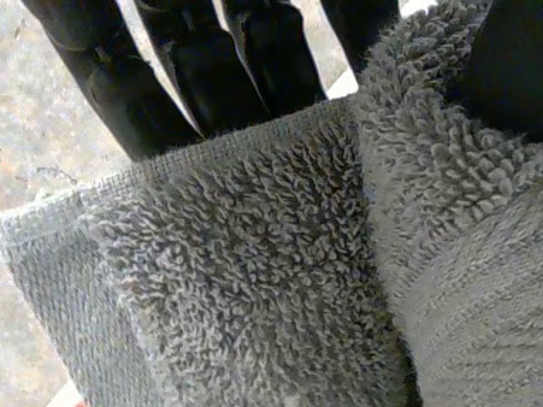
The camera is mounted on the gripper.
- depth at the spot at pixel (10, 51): 54 centimeters
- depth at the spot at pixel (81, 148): 57 centimeters
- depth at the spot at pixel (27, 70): 55 centimeters
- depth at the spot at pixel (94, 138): 57 centimeters
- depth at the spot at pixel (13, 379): 59 centimeters
